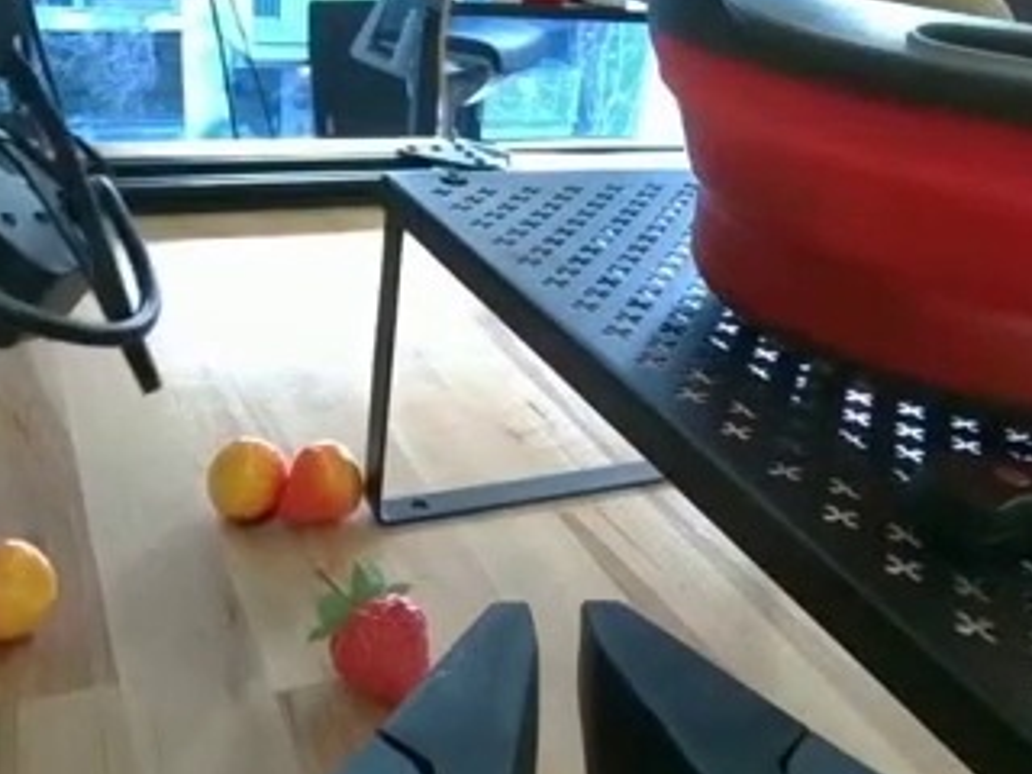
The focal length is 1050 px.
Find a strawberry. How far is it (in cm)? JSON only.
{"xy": [375, 630], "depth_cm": 31.6}
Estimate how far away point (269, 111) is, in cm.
354.6
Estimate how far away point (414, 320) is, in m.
0.590
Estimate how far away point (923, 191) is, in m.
0.184
